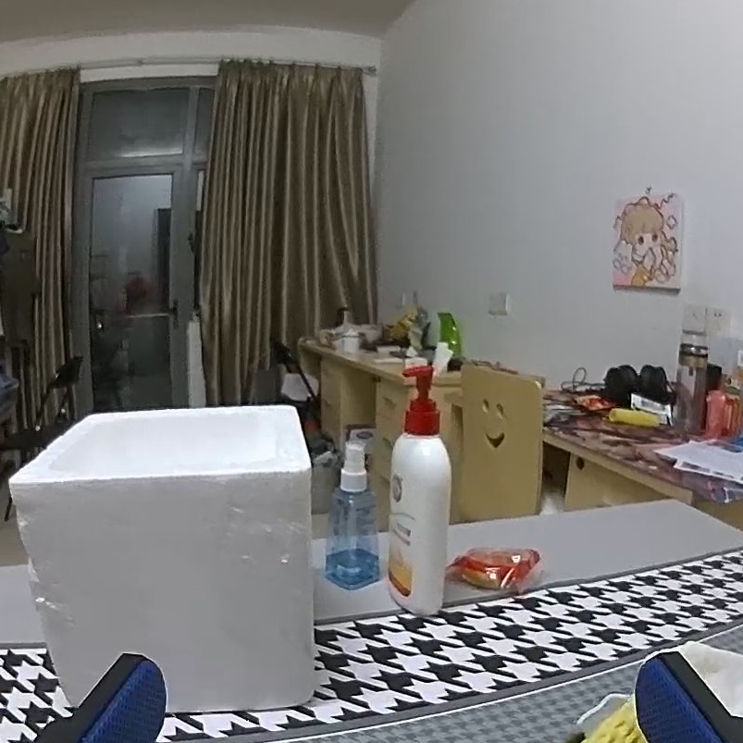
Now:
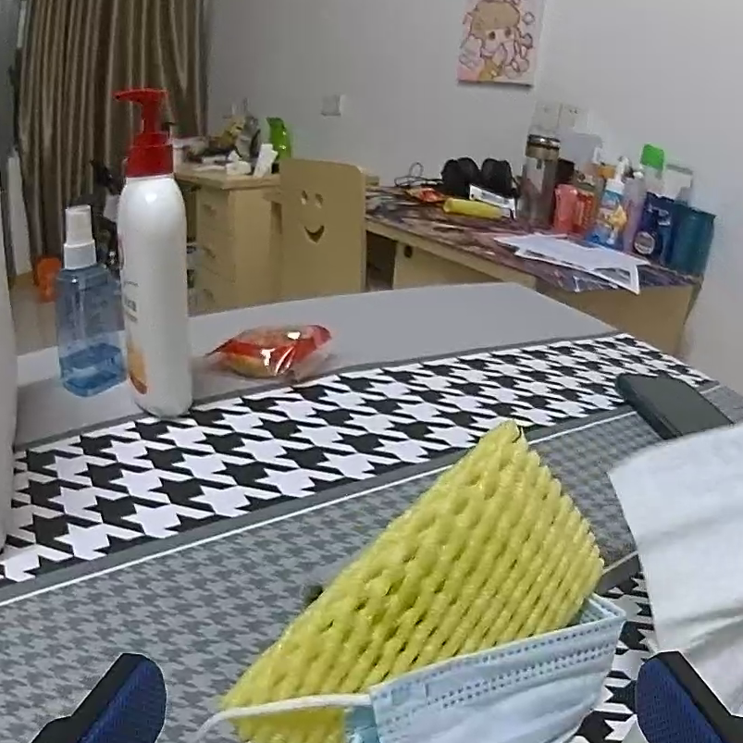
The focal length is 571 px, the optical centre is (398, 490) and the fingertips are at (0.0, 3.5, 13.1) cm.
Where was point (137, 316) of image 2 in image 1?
[410, 541]
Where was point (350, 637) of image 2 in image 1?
out of view
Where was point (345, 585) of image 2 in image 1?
[594, 729]
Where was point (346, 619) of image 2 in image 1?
out of view
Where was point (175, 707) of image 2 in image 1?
out of view
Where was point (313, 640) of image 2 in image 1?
out of view
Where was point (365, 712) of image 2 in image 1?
out of view
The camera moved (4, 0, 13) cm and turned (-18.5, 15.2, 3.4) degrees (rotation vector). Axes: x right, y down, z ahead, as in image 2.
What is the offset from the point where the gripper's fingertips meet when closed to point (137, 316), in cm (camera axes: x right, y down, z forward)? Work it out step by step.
Same point in image 1: (410, 541)
Lens distortion: too large to triangulate
Depth by eye: about 29.0 cm
Right of the camera: about -14.9 cm
Down from the camera: about -9.9 cm
From the fingertips = (right, down, depth) - fingertips = (-14.9, -9.9, 29.0) - (0.0, 3.5, 13.1) = (-14.9, -13.4, 15.9) cm
Between the fingers? no
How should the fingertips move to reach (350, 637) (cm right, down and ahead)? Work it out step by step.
Same point in image 1: out of view, so can't triangulate
Depth by eye: about 13.8 cm
Right of the camera = (x - centre x) * depth / focal length = (350 - 398) * 13.8 / 571 = -1.2 cm
Down from the camera = (y - centre y) * depth / focal length = (637 - 490) * 13.8 / 571 = 3.6 cm
From the fingertips = (right, down, depth) - fingertips = (-1.2, 3.6, 13.8) - (0.0, 3.5, 13.1) = (-1.2, 0.1, 0.7) cm
Between the fingers? maybe
